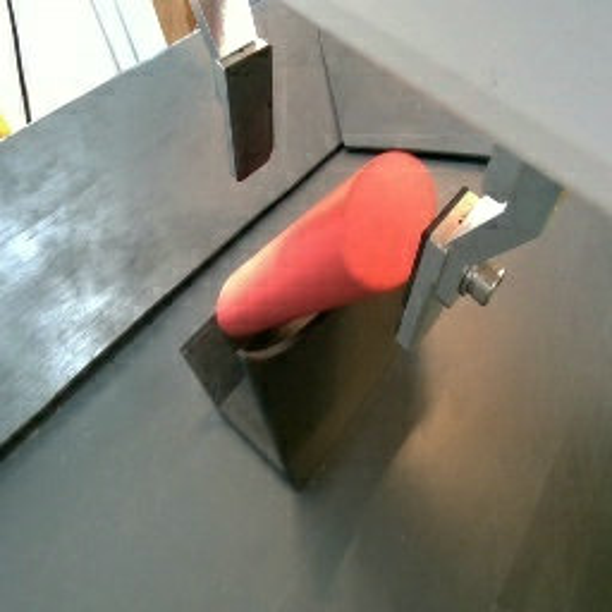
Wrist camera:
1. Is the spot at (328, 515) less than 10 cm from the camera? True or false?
false
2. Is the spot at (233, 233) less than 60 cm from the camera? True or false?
true
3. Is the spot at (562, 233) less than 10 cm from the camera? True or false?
false
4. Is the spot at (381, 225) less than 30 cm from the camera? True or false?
true
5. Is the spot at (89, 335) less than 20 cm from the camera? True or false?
false
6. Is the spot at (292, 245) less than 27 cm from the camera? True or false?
true
